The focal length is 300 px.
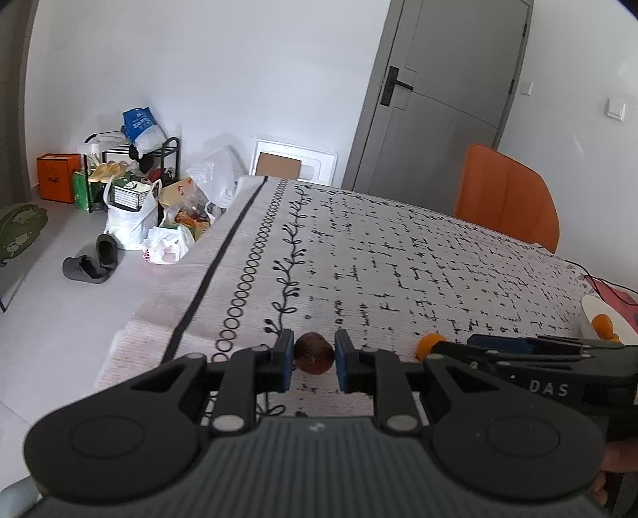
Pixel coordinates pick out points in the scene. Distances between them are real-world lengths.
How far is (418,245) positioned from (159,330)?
0.318m

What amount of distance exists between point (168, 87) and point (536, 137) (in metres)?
2.083

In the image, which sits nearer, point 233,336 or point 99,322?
point 233,336

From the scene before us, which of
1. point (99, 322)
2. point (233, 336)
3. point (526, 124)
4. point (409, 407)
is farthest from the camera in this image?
point (526, 124)

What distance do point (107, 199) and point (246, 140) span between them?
85.2 cm

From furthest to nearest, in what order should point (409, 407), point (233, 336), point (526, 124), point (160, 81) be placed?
point (160, 81)
point (526, 124)
point (233, 336)
point (409, 407)

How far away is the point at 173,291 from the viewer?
21.2 cm

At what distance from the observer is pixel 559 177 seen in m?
1.004

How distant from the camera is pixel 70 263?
3.516 feet

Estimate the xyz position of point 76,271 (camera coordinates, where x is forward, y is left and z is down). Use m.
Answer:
(1.064, 1.141, 0.022)

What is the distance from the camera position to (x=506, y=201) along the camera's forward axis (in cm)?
77.3

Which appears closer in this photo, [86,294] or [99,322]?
[99,322]

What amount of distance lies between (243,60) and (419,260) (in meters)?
1.566

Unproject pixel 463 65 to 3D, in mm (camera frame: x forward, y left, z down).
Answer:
(1257, -841, -1156)

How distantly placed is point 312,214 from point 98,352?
101.1 cm

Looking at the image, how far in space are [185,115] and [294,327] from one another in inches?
68.26

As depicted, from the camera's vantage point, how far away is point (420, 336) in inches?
9.08

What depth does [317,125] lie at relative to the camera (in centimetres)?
152.3

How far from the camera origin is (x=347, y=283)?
267mm

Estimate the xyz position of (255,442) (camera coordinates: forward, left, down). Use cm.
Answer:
(5.3, 1.3, 3.6)

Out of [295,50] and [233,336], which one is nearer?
[233,336]

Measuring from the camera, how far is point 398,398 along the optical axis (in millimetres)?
70

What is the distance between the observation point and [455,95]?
1.373m
